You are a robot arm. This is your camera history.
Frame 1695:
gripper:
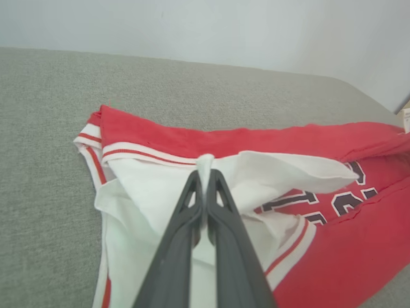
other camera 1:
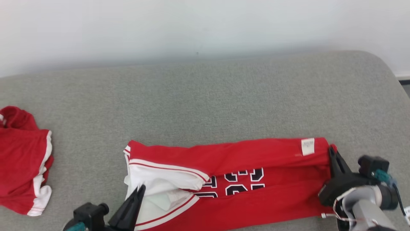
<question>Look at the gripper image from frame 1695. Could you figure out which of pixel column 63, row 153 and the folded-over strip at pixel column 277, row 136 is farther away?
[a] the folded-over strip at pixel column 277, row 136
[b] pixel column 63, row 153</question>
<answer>[a]</answer>
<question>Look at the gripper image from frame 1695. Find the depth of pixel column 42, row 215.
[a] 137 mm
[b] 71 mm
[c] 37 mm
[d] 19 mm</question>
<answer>[a]</answer>
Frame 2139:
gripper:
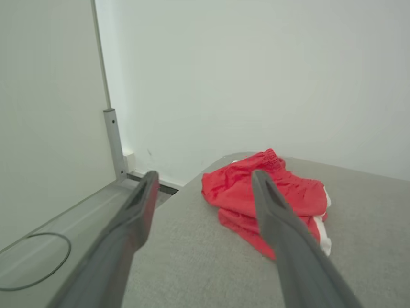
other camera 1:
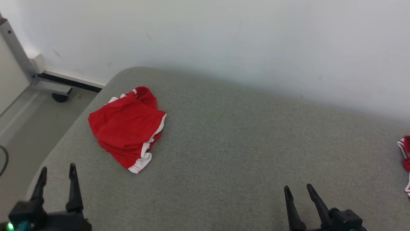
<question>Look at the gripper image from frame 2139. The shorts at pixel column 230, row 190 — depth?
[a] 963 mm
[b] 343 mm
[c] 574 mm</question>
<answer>[b]</answer>
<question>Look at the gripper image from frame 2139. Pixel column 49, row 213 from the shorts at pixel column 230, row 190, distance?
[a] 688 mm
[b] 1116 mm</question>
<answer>[a]</answer>
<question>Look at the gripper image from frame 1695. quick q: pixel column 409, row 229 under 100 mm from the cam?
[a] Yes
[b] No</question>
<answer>[b]</answer>
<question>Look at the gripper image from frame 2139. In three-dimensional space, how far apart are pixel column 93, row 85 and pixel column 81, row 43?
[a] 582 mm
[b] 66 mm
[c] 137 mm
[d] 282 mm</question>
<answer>[c]</answer>
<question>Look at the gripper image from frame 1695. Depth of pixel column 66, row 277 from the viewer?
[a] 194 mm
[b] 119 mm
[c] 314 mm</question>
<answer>[b]</answer>
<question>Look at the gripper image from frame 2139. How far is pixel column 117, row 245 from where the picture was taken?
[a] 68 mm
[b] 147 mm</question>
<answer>[a]</answer>
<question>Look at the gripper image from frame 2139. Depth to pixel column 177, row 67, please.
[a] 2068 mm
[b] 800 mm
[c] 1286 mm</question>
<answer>[b]</answer>
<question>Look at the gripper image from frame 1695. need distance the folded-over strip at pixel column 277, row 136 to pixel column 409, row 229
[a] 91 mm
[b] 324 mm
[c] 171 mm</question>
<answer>[c]</answer>
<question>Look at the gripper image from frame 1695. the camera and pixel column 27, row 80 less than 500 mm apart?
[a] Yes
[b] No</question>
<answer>[a]</answer>
